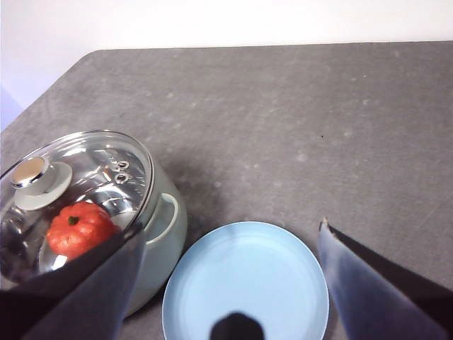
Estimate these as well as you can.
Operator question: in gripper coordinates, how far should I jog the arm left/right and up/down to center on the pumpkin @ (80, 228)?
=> Left by 19.0 centimeters / down by 14.3 centimeters
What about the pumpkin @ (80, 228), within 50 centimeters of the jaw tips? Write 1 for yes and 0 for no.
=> 1
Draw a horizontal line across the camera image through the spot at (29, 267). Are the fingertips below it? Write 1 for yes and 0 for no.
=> 0
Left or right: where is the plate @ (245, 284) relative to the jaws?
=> Right
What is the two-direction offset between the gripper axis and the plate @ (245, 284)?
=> Right by 1.8 centimeters / down by 21.2 centimeters
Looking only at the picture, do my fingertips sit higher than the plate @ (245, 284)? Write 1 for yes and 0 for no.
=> 1
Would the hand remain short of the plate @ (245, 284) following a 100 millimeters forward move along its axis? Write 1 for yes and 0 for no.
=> 1
